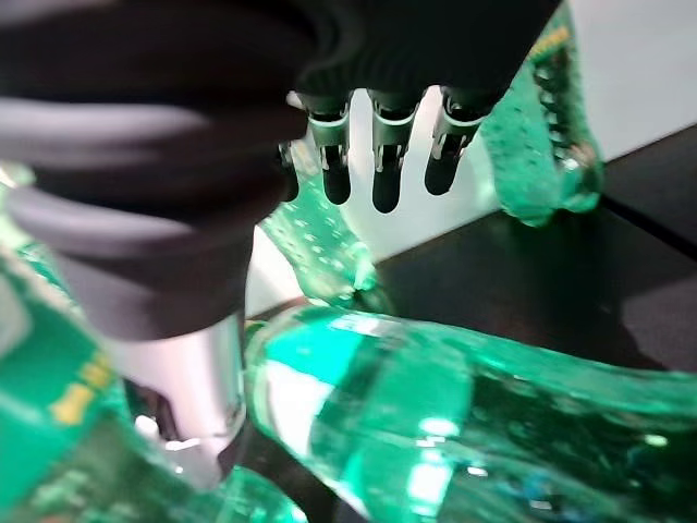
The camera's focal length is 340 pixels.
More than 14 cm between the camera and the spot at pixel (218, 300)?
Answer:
no
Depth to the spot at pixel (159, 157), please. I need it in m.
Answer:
Roughly 0.046 m.
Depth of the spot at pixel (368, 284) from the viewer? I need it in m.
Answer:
About 0.294 m.
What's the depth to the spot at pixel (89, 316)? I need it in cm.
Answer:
The depth is 6.5 cm.
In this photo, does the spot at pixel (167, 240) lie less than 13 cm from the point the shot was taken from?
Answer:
yes
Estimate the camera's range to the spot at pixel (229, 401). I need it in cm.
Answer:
8.6 cm.
